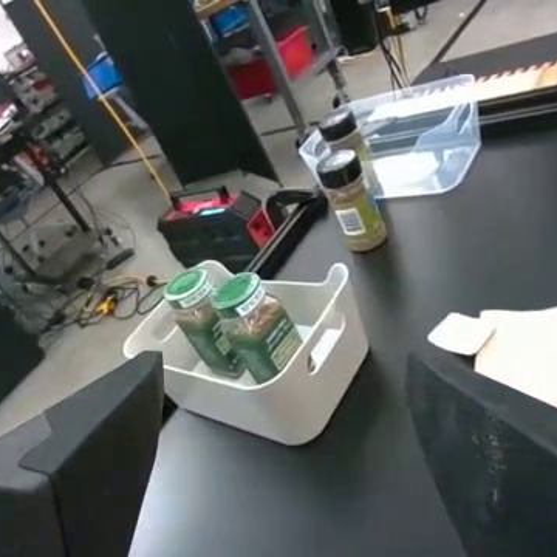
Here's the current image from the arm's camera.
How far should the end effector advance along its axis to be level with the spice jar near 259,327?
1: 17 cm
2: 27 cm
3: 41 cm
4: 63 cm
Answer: 2: 27 cm
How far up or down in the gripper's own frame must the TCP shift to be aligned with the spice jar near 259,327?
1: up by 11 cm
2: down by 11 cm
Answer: 2: down by 11 cm
